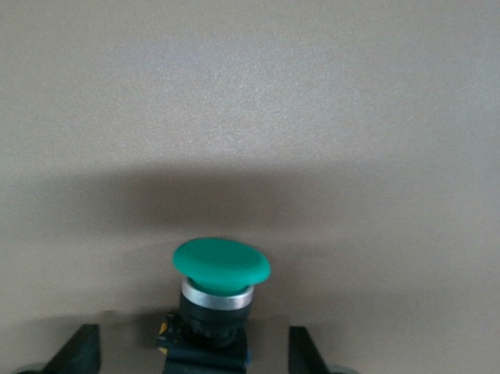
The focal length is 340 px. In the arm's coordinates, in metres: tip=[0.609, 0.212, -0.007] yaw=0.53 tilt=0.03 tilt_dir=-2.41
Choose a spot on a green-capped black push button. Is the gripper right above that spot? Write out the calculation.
Green-capped black push button: pixel (216, 304)
Spot straight below the gripper: (197, 336)
Gap right in the picture ≈ 0.010 m
Gap up in the picture ≈ 0.030 m
Picture right, in the arm's axes = (cos(yaw), sin(yaw)) = (cos(0.53), sin(0.53)) = (0.863, 0.506)
Picture up, in the arm's axes = (-sin(yaw), cos(yaw)) = (-0.506, 0.863)
Move = gap right × picture right + gap up × picture up = 0.010 × (0.863, 0.506) + 0.030 × (-0.506, 0.863) = (-0.007, 0.031) m
Goal = tip + move = (0.609, 0.212) + (-0.007, 0.031) = (0.602, 0.243) m
Distance to move = √((-0.007)² + 0.031²) = 0.032 m
Lined up (within 0.02 m)? 0.032 ≥ 0.02, so no
